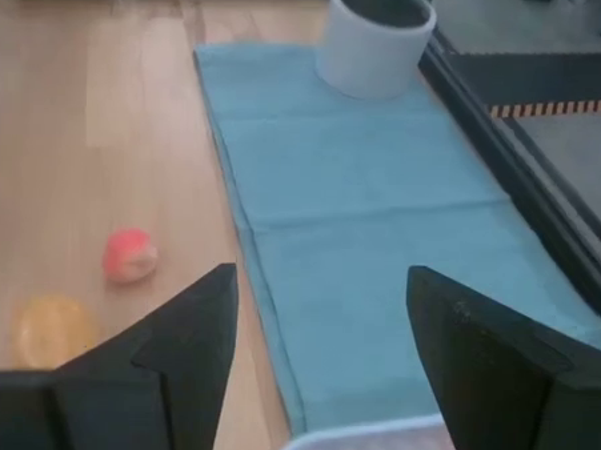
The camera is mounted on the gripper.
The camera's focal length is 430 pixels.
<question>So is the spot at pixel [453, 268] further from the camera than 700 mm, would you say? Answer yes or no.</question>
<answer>No.</answer>
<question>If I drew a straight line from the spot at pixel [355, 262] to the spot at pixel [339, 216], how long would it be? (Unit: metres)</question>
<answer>0.040 m.</answer>
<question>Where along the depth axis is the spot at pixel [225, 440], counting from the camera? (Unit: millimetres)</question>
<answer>221 mm.</answer>
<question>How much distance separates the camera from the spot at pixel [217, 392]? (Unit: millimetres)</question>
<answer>91 mm.</answer>
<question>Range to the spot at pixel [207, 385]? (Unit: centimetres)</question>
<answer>8.4 cm.</answer>
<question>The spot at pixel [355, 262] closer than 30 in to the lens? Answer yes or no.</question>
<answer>Yes.</answer>
